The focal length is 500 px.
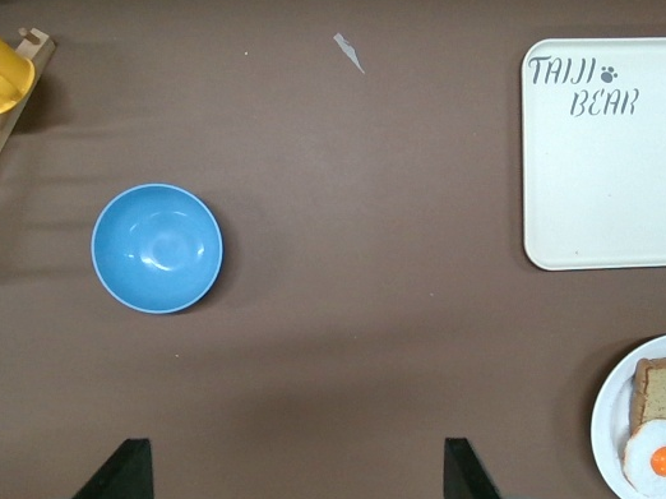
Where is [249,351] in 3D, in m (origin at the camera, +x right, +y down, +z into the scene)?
(-0.096, 0.117, 0.564)

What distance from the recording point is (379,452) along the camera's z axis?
0.573 meters

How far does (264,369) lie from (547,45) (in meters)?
0.494

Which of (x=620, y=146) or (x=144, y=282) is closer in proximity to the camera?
(x=144, y=282)

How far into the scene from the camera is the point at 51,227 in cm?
55.1

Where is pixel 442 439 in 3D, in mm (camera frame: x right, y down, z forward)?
(129, 224, 576)

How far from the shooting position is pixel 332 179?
0.565m

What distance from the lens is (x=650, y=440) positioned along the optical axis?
1.802 ft

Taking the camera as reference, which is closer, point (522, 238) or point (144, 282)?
point (144, 282)

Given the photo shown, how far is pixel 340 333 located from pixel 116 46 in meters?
0.408

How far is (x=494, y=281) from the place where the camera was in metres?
0.576

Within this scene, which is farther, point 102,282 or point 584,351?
point 584,351

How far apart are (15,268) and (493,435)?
0.583 m

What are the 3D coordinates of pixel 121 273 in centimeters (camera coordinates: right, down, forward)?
(-22.7, 2.6, 52.8)

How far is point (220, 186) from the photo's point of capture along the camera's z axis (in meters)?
0.559

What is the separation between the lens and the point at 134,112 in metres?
0.553

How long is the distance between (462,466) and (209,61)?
532 millimetres

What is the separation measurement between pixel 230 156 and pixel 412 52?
0.238m

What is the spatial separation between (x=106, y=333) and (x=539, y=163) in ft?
1.749

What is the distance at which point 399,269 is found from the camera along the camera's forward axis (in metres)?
0.570

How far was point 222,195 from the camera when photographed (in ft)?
1.835
